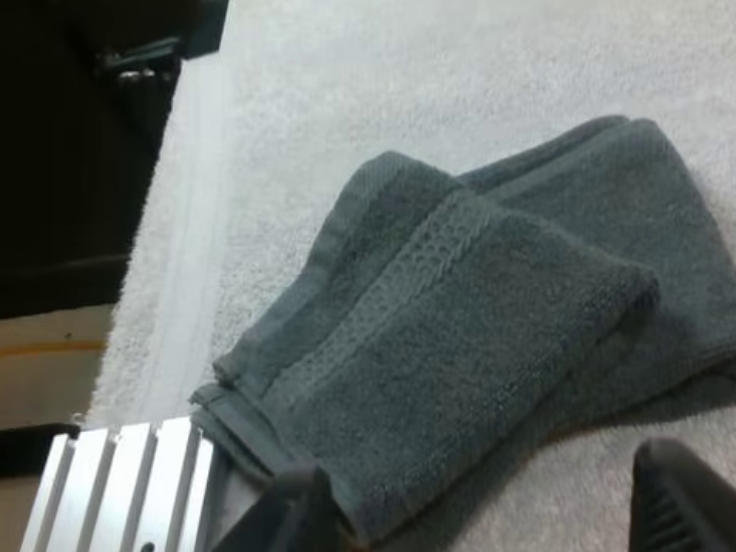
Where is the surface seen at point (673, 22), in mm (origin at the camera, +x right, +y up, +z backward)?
(165, 137, -506)

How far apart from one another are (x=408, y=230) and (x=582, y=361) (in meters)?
0.099

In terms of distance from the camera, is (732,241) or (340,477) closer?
(340,477)

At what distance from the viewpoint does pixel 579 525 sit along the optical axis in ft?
1.081

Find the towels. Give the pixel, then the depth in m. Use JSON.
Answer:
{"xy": [486, 316], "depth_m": 0.347}

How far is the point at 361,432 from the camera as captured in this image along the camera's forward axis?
33.2cm

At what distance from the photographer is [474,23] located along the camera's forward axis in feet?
1.834

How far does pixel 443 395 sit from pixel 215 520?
11.3 centimetres

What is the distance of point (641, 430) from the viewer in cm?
34.5

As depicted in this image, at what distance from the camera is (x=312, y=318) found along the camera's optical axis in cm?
40.2

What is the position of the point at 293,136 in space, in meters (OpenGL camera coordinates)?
(-0.042, 0.079, -0.537)

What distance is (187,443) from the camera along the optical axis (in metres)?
0.394

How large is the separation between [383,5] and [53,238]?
108.3cm

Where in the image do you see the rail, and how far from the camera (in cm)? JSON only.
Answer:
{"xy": [107, 529], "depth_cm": 38.0}

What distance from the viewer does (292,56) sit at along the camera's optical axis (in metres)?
0.592

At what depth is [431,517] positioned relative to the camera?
326 mm

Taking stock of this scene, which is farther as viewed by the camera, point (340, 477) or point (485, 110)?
point (485, 110)

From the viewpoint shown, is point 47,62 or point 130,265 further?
point 47,62

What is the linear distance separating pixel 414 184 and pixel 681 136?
0.139 m
